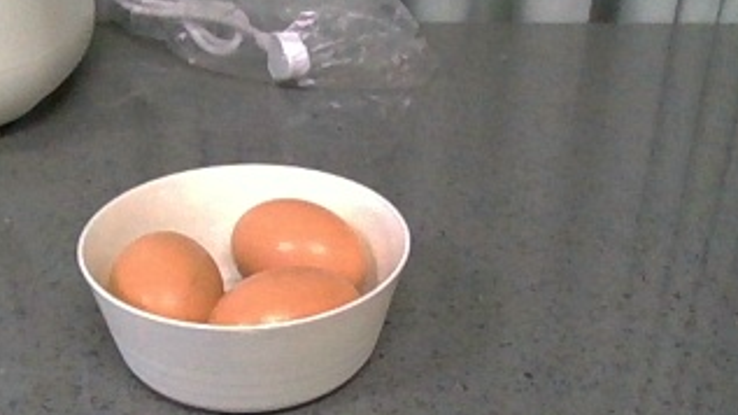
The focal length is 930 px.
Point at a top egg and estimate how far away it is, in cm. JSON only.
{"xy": [282, 231], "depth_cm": 35.3}
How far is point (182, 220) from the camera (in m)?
0.37
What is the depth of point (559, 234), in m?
0.43
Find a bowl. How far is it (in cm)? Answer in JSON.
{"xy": [261, 369], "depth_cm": 29.9}
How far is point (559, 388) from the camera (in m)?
0.34
